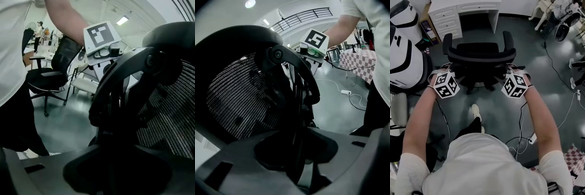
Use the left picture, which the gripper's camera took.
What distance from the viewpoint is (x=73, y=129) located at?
1.030 metres

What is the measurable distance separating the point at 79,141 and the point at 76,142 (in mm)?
44

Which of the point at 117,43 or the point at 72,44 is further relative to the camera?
the point at 72,44

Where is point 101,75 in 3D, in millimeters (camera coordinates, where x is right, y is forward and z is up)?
(10, 213, 62)

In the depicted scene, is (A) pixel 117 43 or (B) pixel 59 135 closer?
(A) pixel 117 43

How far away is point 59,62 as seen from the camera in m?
1.051

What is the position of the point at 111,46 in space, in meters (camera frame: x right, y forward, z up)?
(0.030, 0.178, 0.129)

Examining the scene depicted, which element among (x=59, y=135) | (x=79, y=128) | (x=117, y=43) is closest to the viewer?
(x=117, y=43)

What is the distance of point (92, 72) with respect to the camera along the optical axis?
4.566ft

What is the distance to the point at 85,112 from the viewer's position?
1358mm

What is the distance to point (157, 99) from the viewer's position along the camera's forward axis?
1219 mm

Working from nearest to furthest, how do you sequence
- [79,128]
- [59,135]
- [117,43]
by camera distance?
[117,43] < [59,135] < [79,128]

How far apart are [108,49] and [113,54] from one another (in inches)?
0.79

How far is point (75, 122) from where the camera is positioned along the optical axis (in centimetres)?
112.5

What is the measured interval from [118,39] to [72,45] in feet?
3.299

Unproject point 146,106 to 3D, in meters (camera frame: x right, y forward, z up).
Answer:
(0.984, 1.317, -0.173)

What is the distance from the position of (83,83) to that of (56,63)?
1.643 feet

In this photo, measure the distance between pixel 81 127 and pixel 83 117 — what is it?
18.6 cm

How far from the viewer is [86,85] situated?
1.239 m

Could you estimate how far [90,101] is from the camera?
64.59 inches

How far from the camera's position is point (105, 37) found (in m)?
0.173

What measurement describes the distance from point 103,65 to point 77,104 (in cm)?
129.4
